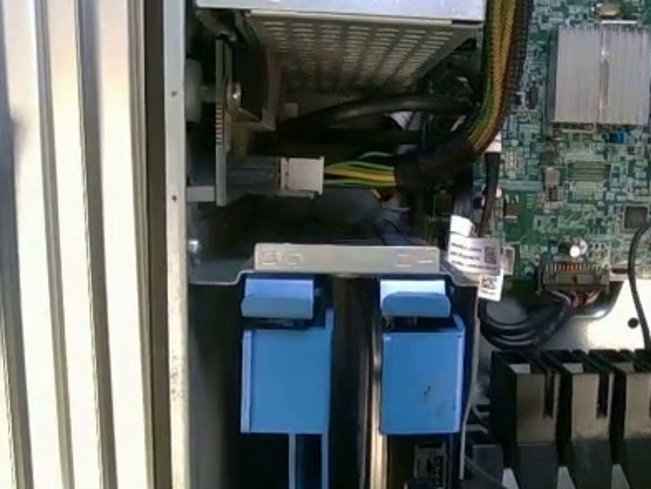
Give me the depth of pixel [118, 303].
31.6 cm

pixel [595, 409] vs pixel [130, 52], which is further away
pixel [130, 52]

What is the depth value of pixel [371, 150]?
23.1 cm

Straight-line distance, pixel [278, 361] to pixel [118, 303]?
18.1 cm

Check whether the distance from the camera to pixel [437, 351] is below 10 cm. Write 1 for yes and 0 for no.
0

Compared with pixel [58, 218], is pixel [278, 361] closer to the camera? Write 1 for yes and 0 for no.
1

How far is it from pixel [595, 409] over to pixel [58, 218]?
24.3 cm

